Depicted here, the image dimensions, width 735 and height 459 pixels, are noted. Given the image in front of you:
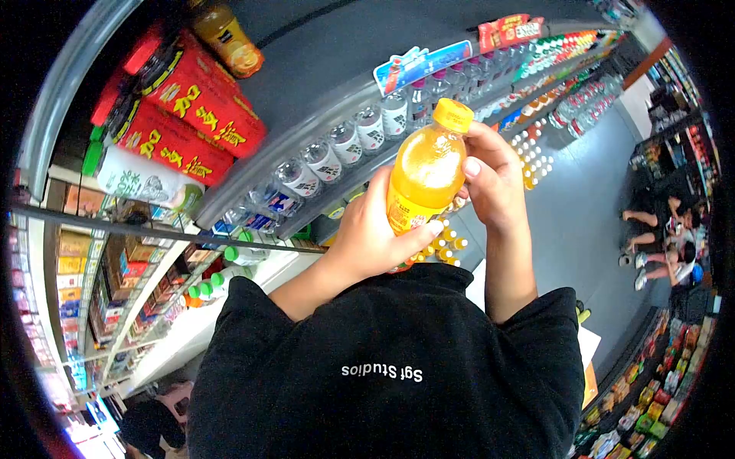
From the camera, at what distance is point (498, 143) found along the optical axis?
182mm

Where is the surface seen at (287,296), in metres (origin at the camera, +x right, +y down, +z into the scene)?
(-0.112, 0.082, 0.303)

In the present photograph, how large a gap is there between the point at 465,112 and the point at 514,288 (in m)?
0.226

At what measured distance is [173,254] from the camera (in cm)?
41.1

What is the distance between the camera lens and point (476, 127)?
0.596 ft

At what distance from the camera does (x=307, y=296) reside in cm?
28.2

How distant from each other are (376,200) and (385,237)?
37 mm

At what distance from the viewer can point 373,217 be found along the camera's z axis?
0.229 meters

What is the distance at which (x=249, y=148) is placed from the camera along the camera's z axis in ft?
0.917

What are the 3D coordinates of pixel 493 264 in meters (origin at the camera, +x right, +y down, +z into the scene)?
(0.162, 0.036, 0.274)

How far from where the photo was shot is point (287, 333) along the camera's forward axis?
0.858 feet

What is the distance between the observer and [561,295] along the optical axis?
235mm

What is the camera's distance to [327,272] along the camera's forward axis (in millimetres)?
266

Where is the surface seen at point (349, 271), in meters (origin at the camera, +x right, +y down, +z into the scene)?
(-0.020, 0.037, 0.249)
